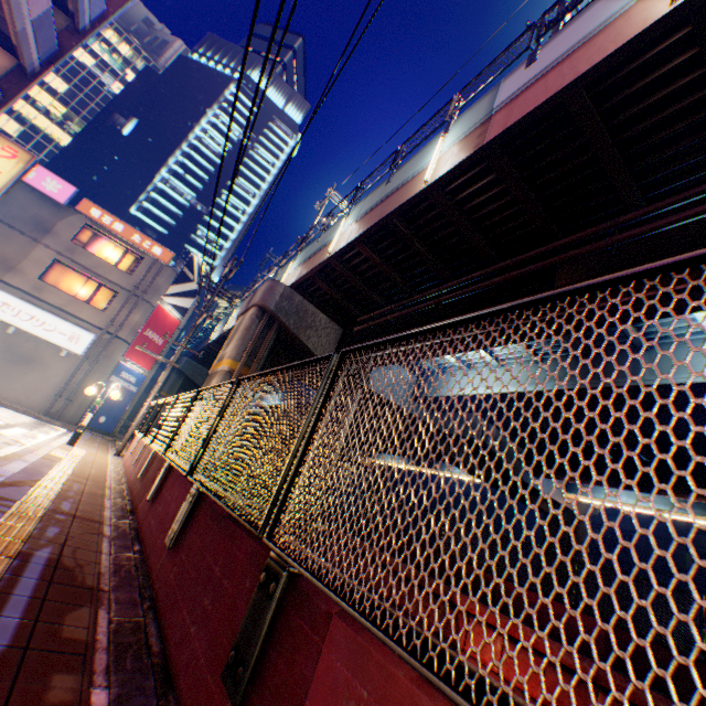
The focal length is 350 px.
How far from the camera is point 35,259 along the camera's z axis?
2091 cm

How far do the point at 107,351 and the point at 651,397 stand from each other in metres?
27.5

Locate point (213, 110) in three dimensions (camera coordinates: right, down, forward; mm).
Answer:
(-22940, -39806, 58031)

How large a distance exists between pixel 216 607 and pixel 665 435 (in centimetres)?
2127

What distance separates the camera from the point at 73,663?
2.17 metres

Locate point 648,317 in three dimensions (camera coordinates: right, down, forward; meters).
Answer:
(7.18, -0.87, 8.59)

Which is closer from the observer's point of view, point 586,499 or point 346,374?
point 346,374

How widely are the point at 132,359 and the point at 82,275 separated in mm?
6047

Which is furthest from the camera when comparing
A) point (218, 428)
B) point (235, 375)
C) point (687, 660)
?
point (235, 375)

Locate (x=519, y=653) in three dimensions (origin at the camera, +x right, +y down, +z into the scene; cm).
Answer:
(457, 827, 971)

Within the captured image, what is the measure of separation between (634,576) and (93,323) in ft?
91.1

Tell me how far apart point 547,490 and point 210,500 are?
28718mm

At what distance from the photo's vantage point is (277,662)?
5.38ft

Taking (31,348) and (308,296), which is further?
(31,348)

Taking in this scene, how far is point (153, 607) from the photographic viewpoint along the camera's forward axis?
3.13 m

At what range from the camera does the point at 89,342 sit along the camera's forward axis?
70.9 ft

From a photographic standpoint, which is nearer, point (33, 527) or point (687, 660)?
point (687, 660)

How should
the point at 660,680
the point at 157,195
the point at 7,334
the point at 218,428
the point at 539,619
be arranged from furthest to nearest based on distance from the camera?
the point at 157,195 > the point at 7,334 > the point at 539,619 > the point at 660,680 > the point at 218,428

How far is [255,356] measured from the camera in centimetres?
1562

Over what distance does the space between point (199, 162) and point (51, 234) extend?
41308mm

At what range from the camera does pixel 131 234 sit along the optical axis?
937 inches

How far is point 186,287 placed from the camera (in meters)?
26.6

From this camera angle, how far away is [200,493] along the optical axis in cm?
383
